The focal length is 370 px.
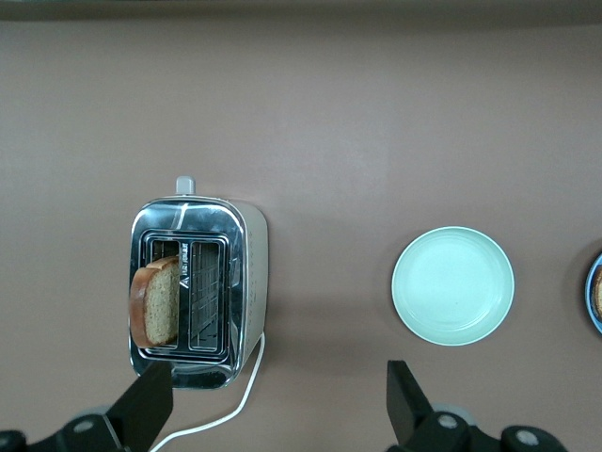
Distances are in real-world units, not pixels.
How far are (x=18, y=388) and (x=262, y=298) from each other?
0.513 m

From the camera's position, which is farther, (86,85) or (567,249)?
(86,85)

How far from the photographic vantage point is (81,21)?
64.1cm

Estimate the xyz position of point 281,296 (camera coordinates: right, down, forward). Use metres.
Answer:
(-0.039, 0.116, 0.638)

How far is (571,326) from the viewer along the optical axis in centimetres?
60.8

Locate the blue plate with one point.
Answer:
[590, 306]

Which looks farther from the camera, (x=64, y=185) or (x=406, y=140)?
(x=64, y=185)

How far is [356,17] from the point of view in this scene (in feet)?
2.002

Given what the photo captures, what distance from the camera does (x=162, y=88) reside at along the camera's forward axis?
0.637 metres

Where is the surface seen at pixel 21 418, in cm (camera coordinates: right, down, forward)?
(-53.1, 35.3, 68.0)

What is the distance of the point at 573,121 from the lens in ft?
1.951

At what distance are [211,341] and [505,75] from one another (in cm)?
61.8

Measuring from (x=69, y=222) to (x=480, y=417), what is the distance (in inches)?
31.77

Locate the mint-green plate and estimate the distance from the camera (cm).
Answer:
(453,286), 61.3 cm

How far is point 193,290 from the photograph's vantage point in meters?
0.469

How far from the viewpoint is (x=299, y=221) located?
2.071 ft

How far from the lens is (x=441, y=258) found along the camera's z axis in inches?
24.11

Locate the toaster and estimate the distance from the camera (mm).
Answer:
(245, 273), 462 mm

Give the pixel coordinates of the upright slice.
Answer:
(155,301)

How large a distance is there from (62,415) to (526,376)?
838 millimetres

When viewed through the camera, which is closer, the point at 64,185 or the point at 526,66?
the point at 526,66
